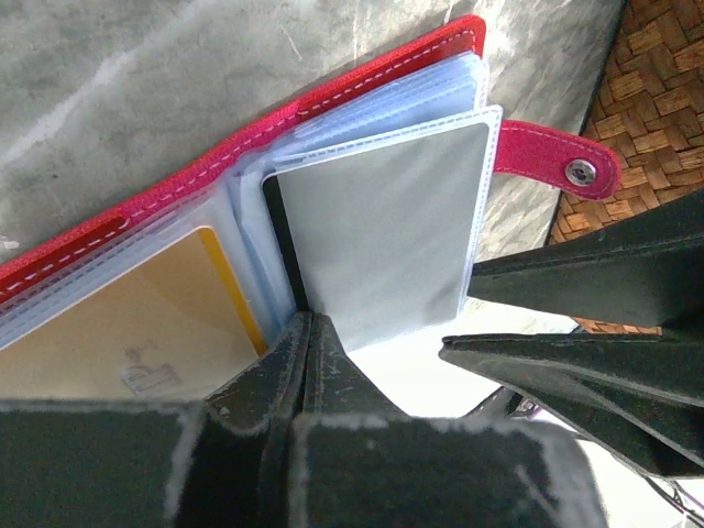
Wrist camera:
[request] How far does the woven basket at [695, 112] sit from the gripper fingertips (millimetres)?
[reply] Looks like 162 millimetres.
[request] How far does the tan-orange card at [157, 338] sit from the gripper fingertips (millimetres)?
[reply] Looks like 57 millimetres.
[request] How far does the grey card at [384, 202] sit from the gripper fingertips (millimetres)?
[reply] Looks like 49 millimetres.
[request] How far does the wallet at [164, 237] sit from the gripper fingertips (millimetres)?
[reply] Looks like 67 millimetres.
